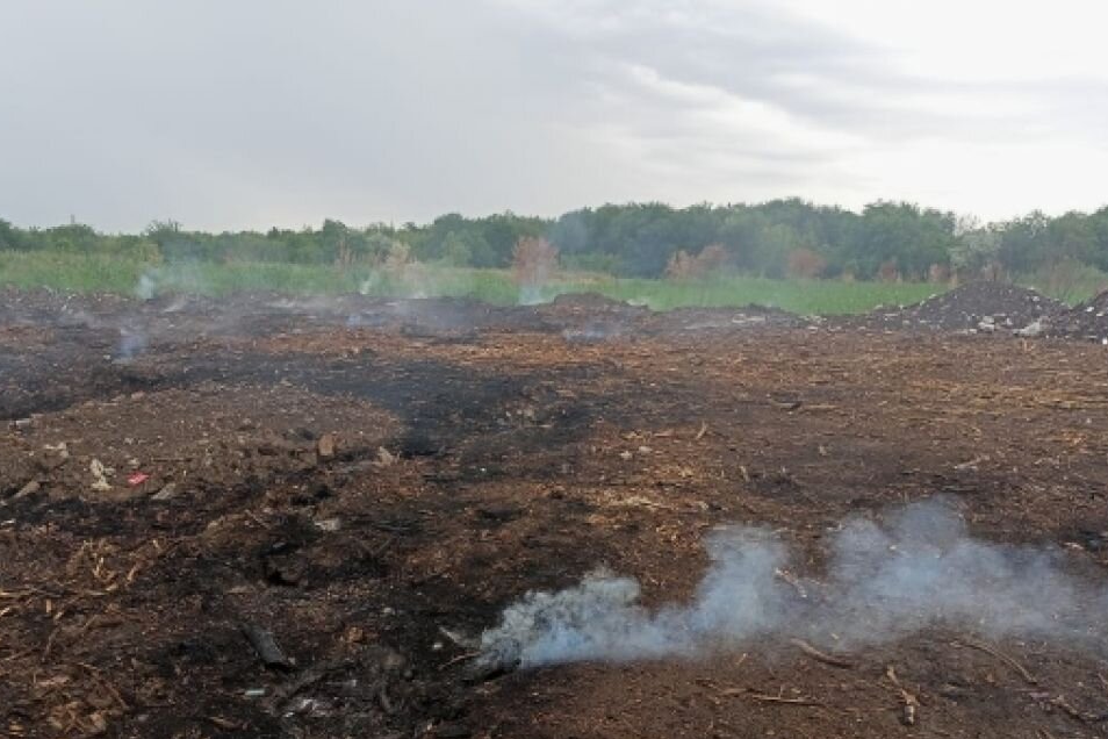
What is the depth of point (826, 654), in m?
3.83
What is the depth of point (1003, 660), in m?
3.82
